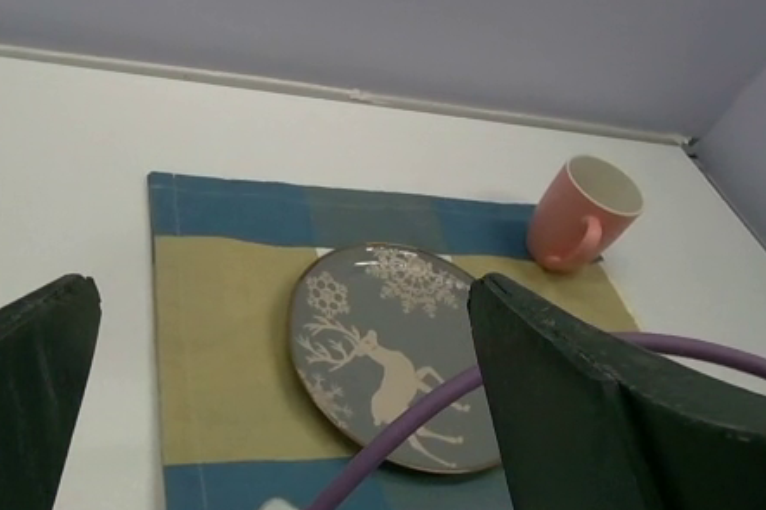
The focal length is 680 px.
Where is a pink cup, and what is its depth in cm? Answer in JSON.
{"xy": [592, 201], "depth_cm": 60.0}
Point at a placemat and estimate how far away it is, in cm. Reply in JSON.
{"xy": [246, 441], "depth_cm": 45.1}
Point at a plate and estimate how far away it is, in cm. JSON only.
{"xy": [381, 331], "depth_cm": 54.9}
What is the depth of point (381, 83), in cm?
81.6
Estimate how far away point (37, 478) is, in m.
0.12
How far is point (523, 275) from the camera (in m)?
0.65
